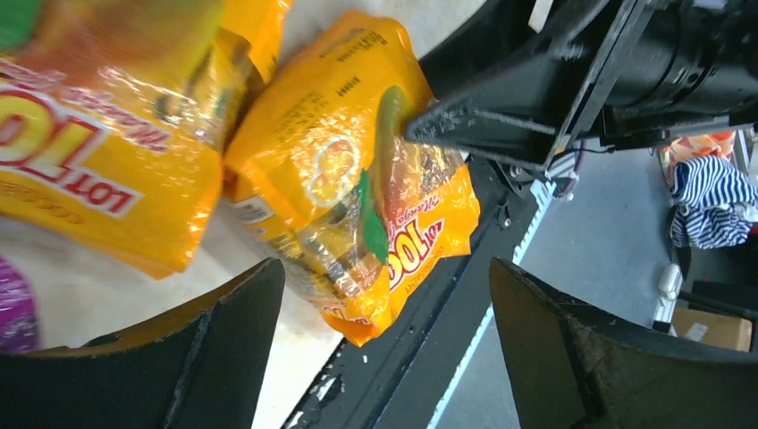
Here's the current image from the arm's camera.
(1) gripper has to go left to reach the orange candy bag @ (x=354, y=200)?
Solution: yes
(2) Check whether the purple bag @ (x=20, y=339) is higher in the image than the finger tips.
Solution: no
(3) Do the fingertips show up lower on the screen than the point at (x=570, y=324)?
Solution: no
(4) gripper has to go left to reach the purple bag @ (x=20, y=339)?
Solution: yes
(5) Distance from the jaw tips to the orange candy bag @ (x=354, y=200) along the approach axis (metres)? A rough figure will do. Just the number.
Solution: 0.05
